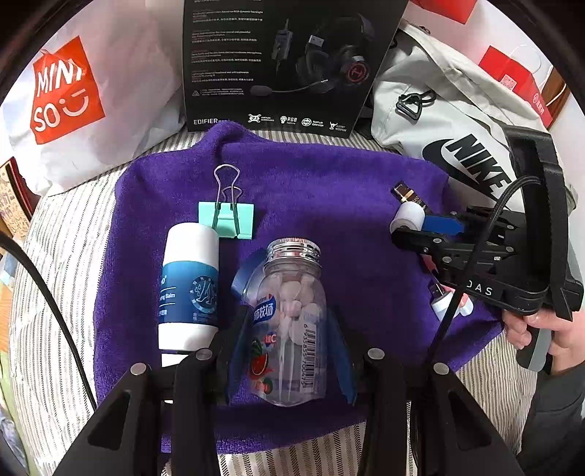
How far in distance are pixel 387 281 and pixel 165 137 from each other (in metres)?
0.28

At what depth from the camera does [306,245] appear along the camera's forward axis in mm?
117

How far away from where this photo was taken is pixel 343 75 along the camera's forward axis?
183mm

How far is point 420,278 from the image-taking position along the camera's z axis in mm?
181

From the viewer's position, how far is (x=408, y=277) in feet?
0.59

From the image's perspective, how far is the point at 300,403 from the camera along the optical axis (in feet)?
0.26

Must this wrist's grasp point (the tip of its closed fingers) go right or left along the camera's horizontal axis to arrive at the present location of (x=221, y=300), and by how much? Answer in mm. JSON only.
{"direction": "left", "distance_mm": 45}

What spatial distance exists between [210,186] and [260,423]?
0.18m

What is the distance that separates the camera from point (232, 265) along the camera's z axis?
15.7 centimetres

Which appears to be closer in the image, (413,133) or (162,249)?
(162,249)

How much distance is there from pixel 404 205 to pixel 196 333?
0.651 ft

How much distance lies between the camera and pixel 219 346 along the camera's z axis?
8.2cm

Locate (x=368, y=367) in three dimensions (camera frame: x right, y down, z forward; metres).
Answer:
(0.029, 0.042, 0.073)

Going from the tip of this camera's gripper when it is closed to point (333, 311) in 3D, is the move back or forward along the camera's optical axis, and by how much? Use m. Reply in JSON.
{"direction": "back", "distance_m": 0.022}

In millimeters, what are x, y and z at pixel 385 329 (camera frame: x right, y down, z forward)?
(74, 58, 155)

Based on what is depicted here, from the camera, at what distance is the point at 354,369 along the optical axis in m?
0.07

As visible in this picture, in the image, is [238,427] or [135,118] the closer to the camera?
[238,427]

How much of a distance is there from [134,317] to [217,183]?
0.12 meters

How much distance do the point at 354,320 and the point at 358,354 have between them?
79 millimetres

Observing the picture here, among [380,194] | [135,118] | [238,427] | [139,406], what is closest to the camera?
[139,406]

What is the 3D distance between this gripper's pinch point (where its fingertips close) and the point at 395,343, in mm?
91

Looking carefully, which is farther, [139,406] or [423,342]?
[423,342]

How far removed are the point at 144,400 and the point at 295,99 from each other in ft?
0.91

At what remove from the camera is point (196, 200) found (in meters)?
0.17

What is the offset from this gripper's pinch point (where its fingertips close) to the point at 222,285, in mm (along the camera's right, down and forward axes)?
(-45, -13, 18)

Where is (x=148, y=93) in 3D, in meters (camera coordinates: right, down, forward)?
(-0.134, -0.152, 0.141)

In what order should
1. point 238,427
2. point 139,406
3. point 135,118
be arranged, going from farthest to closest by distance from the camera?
point 135,118
point 238,427
point 139,406
